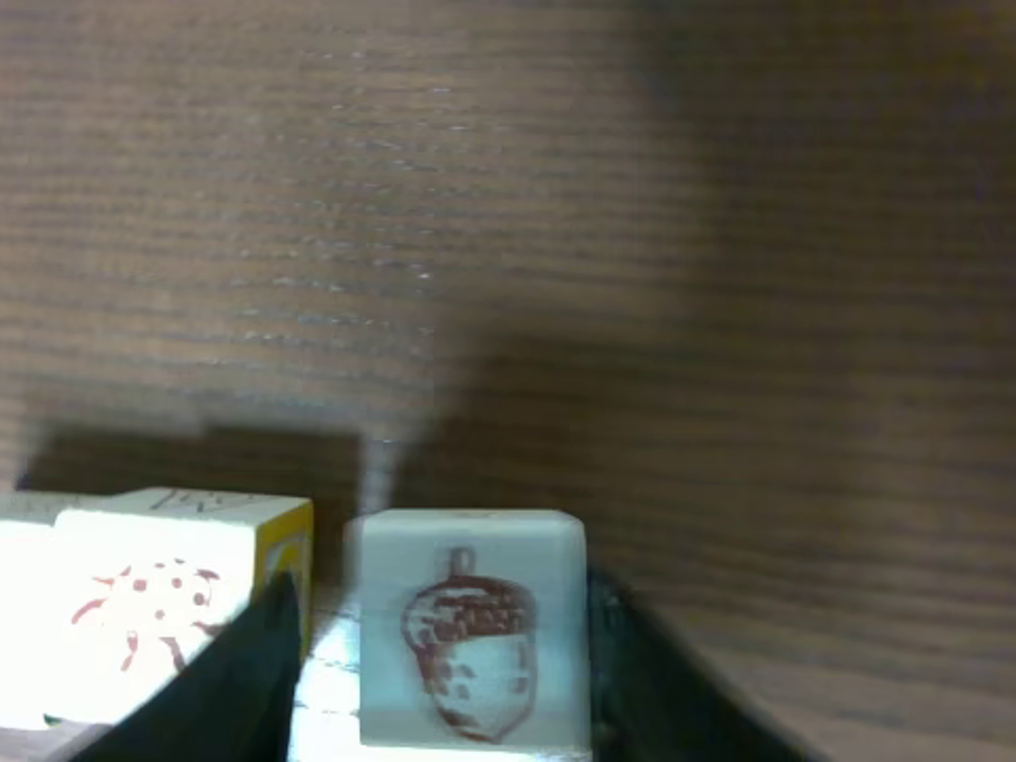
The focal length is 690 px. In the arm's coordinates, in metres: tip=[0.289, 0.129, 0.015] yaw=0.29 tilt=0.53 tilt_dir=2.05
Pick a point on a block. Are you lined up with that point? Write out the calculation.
Block: pixel (473, 646)
Going straight down, the gripper lands at: (425, 630)
Gap right in the image ≈ 0.007 m
Gap up in the image ≈ 0.001 m
Image right, in the arm's axes = (cos(yaw), sin(yaw)) = (cos(0.29), sin(0.29)) = (0.958, 0.286)
Image up, in the arm's axes = (-sin(yaw), cos(yaw)) = (-0.286, 0.958)
Move = gap right * image right + gap up * image up = 0.007 * (0.958, 0.286) + 0.001 * (-0.286, 0.958) = (0.006, 0.003) m
Target = tip + move = (0.289, 0.129) + (0.006, 0.003) = (0.295, 0.132) m
Distance to move = sqrt(0.006^2 + 0.003^2) = 0.007 m
Lined up (within 0.02 m)? 0.007 < 0.02, so yes
